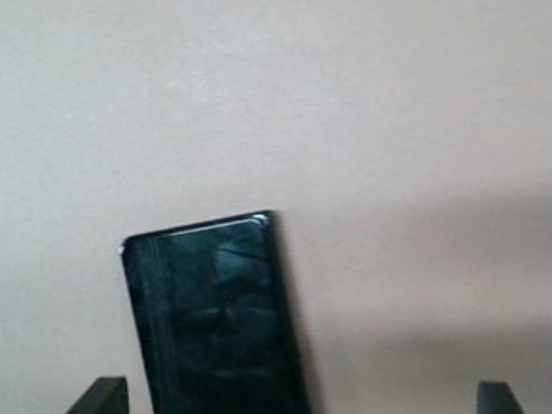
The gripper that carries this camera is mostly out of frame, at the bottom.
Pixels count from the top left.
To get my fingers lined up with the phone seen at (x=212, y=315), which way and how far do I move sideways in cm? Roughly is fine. 5 centimetres to the left
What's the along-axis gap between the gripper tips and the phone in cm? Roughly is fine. roughly 10 centimetres
